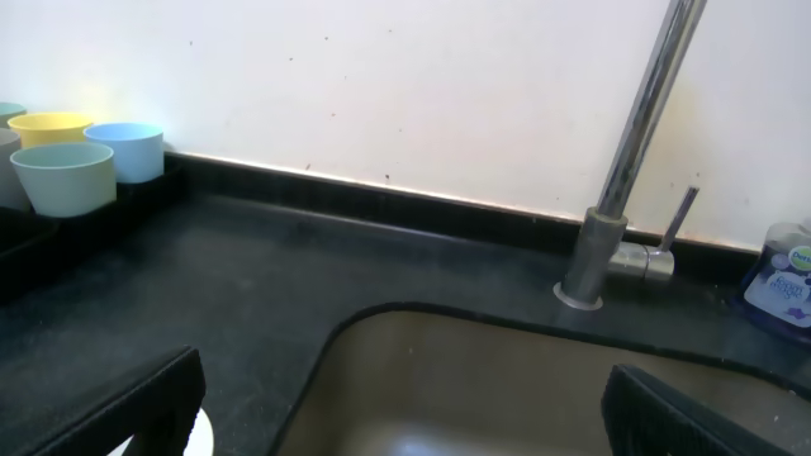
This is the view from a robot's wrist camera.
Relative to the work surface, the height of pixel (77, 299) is 0.0cm.
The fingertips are 15.8cm off the work surface.
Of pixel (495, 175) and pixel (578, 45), pixel (495, 175) is lower.
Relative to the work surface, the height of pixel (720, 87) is 20.1cm.
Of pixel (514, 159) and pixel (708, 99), pixel (514, 159) is lower.
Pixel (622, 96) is 18.1cm above the work surface.
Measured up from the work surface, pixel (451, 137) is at 11.5cm.
